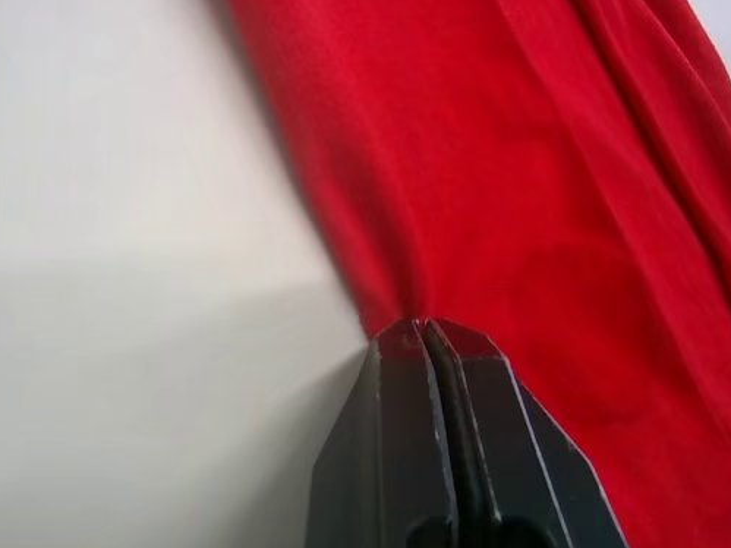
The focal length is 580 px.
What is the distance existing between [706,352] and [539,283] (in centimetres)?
5.1

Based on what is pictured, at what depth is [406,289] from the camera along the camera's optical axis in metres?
0.097

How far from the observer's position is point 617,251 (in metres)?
0.125

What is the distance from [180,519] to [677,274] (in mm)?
123

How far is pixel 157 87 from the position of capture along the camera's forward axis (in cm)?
9.5

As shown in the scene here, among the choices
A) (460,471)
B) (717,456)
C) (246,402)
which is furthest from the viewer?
(717,456)

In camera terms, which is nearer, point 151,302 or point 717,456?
point 151,302

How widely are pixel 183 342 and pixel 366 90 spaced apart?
0.056 metres

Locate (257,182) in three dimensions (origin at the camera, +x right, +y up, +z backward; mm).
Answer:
(-18, 16, -98)

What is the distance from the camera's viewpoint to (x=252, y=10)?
0.326 feet

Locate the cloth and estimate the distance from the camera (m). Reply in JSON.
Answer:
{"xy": [454, 255], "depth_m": 0.106}

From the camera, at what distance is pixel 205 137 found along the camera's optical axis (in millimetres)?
96

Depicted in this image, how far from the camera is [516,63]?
5.40 inches

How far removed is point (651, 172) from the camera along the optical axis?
0.152 metres

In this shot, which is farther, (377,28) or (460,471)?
(377,28)

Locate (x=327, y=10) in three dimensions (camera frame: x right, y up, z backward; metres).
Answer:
(-0.007, 0.048, -0.107)

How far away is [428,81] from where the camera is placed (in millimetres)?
120

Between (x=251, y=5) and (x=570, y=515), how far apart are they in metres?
0.092
